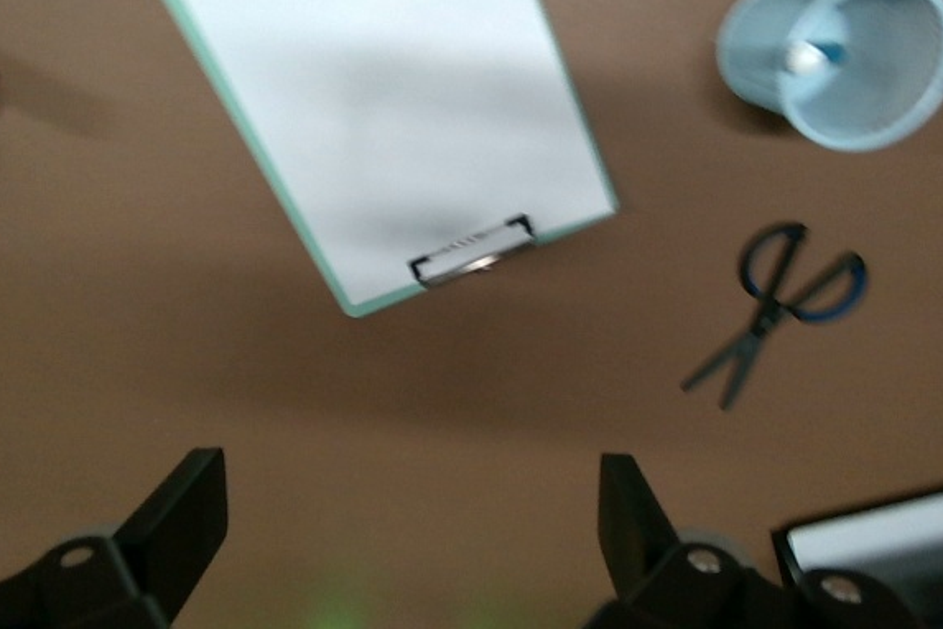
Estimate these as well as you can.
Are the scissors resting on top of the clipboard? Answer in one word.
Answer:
No
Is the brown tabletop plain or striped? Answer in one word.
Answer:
Plain
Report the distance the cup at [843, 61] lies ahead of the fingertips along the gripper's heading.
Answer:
approximately 26.3 cm
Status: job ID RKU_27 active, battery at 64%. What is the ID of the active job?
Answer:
The active job's ID is RKU_27.
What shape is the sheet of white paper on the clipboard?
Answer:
A rectangle
